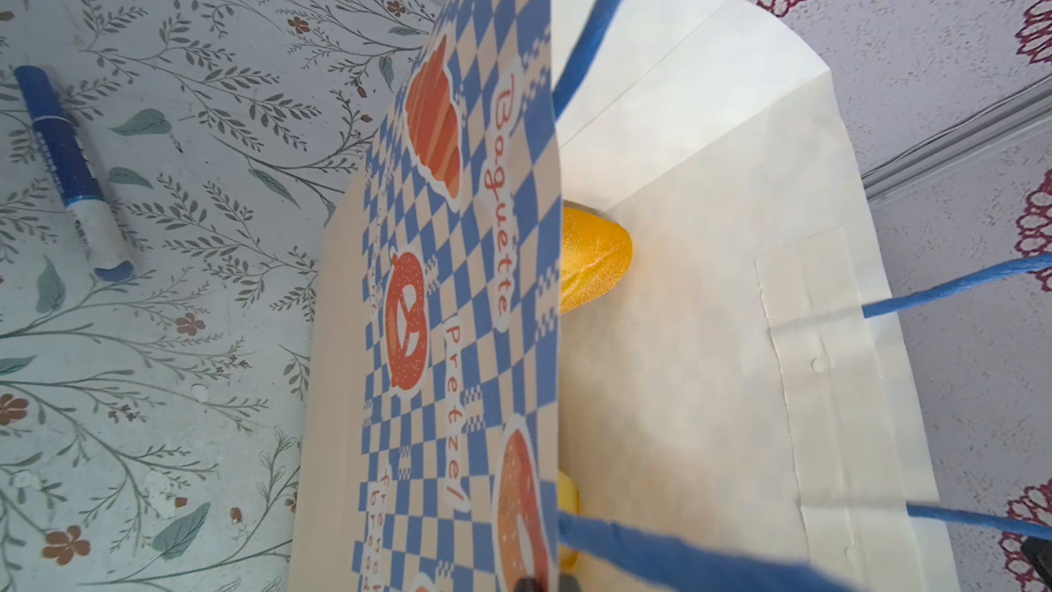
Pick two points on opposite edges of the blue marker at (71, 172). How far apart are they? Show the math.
Actual size ≈ 13.7 cm
Opposite edges: (23, 66), (121, 281)
Size in pixels = √((121 − 23)² + (281 − 66)²) = 236 px
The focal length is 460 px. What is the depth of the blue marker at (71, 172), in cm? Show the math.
Distance from the camera = focal length × actual size ÷ size in pixels = 460 × 13.7 ÷ 236 = 26.7 cm
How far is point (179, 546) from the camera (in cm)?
27.1
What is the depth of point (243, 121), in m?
0.342
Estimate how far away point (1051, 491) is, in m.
0.569
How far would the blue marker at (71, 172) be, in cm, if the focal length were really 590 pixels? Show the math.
Distance from the camera = focal length × actual size ÷ size in pixels = 590 × 13.7 ÷ 236 = 34.2 cm
